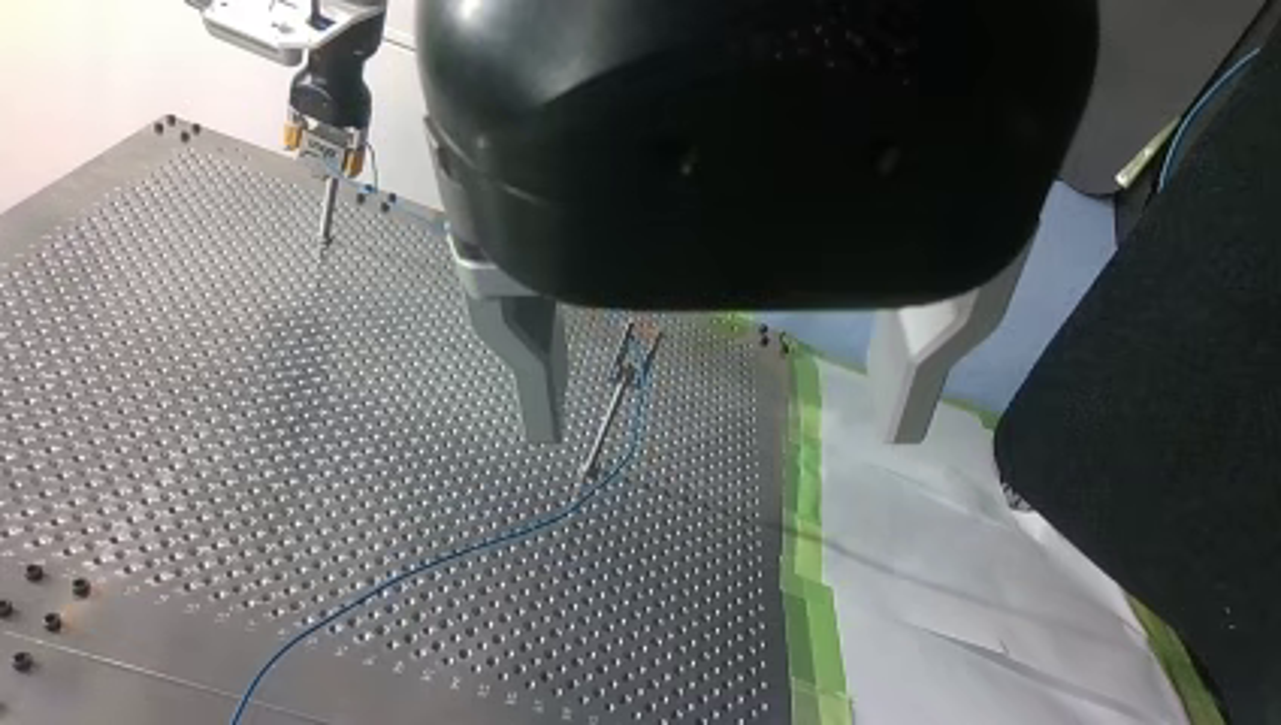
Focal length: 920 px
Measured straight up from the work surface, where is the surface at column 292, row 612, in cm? 0.0 centimeters
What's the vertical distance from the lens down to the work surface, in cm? 54.8 centimeters
